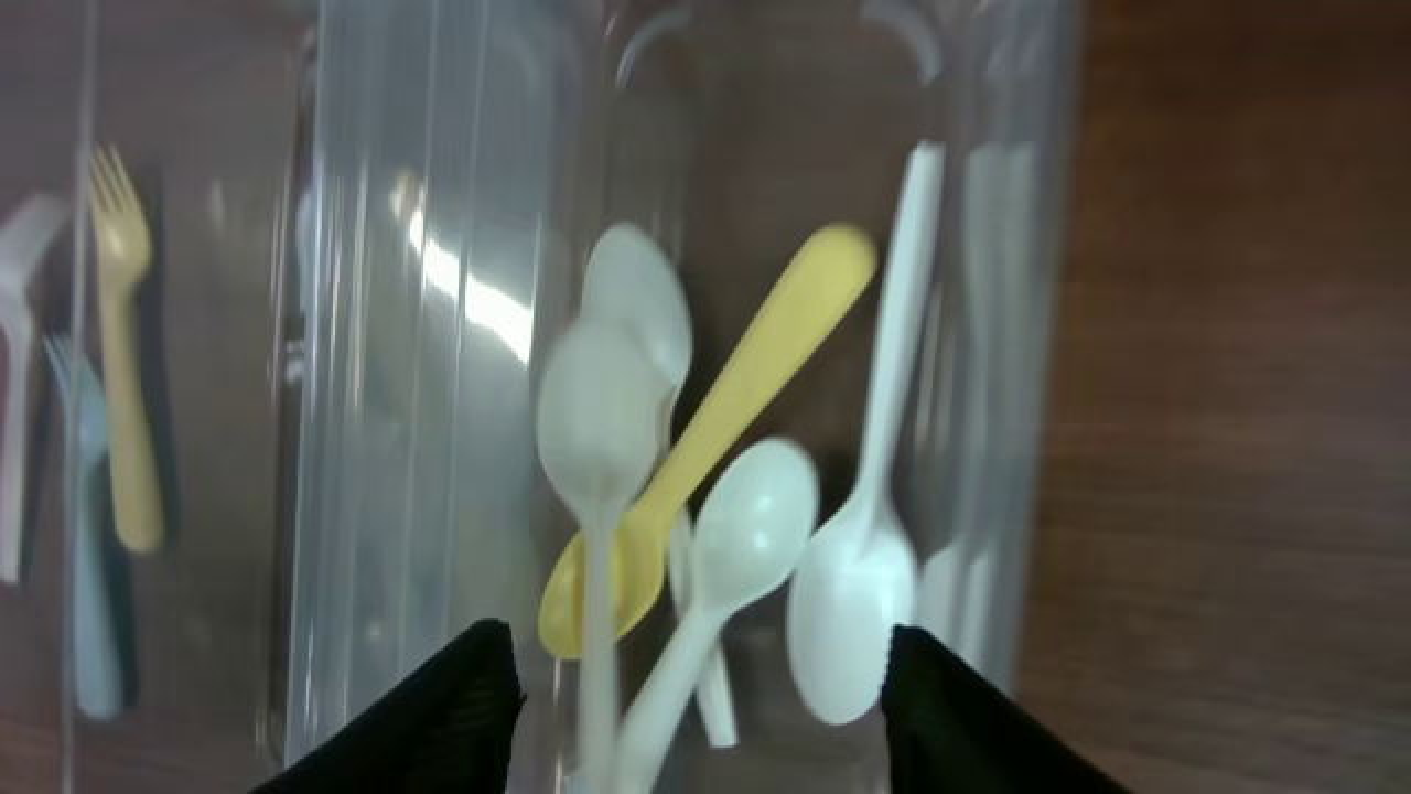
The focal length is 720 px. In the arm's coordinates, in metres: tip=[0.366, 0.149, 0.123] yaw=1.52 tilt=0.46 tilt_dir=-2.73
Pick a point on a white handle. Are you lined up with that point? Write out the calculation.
White handle: pixel (918, 208)
Spot straight below the gripper: (788, 509)
Error right in the image ≈ 0.037 m
Error up in the image ≈ 0.088 m
Image right, in the arm's axes = (cos(yaw), sin(yaw)) = (cos(1.52), sin(1.52)) = (0.051, 0.999)
Image up, in the arm's axes = (-sin(yaw), cos(yaw)) = (-0.999, 0.051)
Move = error right × image right + error up × image up = 0.037 × (0.051, 0.999) + 0.088 × (-0.999, 0.051) = (-0.086, 0.041) m
New position = tip + move = (0.366, 0.149) + (-0.086, 0.041) = (0.280, 0.190) m
Distance to move = √((-0.086)² + 0.041²) = 0.095 m
Lined up (within 0.02 m)? 0.095 ≥ 0.02, so no
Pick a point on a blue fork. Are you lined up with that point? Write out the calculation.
Blue fork: pixel (95, 629)
Spot straight below the gripper: (788, 509)
Error right in the image ≈ -0.287 m
Error up in the image ≈ -0.068 m
Image right, in the arm's axes = (cos(yaw), sin(yaw)) = (cos(1.52), sin(1.52)) = (0.051, 0.999)
Image up, in the arm's axes = (-sin(yaw), cos(yaw)) = (-0.999, 0.051)
Move = error right × image right + error up × image up = -0.287 × (0.051, 0.999) + (-0.068) × (-0.999, 0.051) = (0.053, -0.290) m
New position = tip + move = (0.366, 0.149) + (0.053, -0.290) = (0.419, -0.141) m
Distance to move = √(0.053² + (-0.290)²) = 0.295 m
Lined up (within 0.02 m)? 0.295 ≥ 0.02, so no
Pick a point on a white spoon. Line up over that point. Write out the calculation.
White spoon: pixel (761, 503)
Spot straight below the gripper: (788, 509)
Error right in the image ≈ -0.008 m
Error up in the image ≈ 0.001 m
Image right, in the arm's axes = (cos(yaw), sin(yaw)) = (cos(1.52), sin(1.52)) = (0.051, 0.999)
Image up, in the arm's axes = (-sin(yaw), cos(yaw)) = (-0.999, 0.051)
Move = error right × image right + error up × image up = -0.008 × (0.051, 0.999) + 0.001 × (-0.999, 0.051) = (-0.001, -0.008) m
New position = tip + move = (0.366, 0.149) + (-0.001, -0.008) = (0.365, 0.141) m
Distance to move = √((-0.001)² + (-0.008)²) = 0.008 m
Lined up already (within 0.02 m)? 0.008 < 0.02, so yes
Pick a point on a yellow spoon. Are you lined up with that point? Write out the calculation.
Yellow spoon: pixel (830, 272)
Spot straight below the gripper: (788, 509)
Error right in the image ≈ 0.012 m
Error up in the image ≈ 0.069 m
Image right, in the arm's axes = (cos(yaw), sin(yaw)) = (cos(1.52), sin(1.52)) = (0.051, 0.999)
Image up, in the arm's axes = (-sin(yaw), cos(yaw)) = (-0.999, 0.051)
Move = error right × image right + error up × image up = 0.012 × (0.051, 0.999) + 0.069 × (-0.999, 0.051) = (-0.068, 0.016) m
New position = tip + move = (0.366, 0.149) + (-0.068, 0.016) = (0.298, 0.165) m
Distance to move = √((-0.068)² + 0.016²) = 0.070 m
Lined up (within 0.02 m)? 0.070 ≥ 0.02, so no
